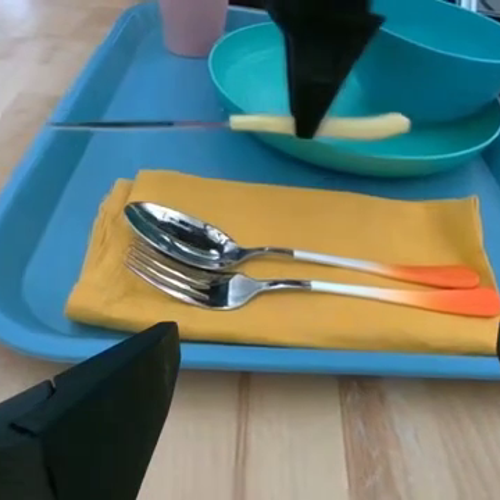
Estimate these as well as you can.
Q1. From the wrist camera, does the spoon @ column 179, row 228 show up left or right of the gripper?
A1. For the spoon @ column 179, row 228, it's left.

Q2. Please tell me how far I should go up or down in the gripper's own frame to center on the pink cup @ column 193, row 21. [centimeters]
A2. For the arm to point straight at the pink cup @ column 193, row 21, its up/down shift in the gripper's own frame is 12.0 centimeters up.

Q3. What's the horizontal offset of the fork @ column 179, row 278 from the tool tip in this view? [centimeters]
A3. My estimate is 7.0 centimeters left.

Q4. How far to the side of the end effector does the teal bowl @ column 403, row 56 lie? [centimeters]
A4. Roughly 6.5 centimeters right.

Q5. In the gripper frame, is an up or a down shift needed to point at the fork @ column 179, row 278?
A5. To aim directly at the fork @ column 179, row 278, the end effector must shift, in its own frame, down.

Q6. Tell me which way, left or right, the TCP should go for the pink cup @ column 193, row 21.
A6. I'd say left.

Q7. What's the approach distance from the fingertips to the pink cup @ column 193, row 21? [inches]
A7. About 15.0 inches.

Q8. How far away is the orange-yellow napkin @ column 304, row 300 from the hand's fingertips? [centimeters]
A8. The fingertips are 13.4 centimeters from the orange-yellow napkin @ column 304, row 300.

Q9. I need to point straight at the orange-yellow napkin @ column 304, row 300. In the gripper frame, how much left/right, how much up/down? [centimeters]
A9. The alignment correction needed for the orange-yellow napkin @ column 304, row 300 in the gripper's own frame is 0.5 centimeters left and 5.1 centimeters down.

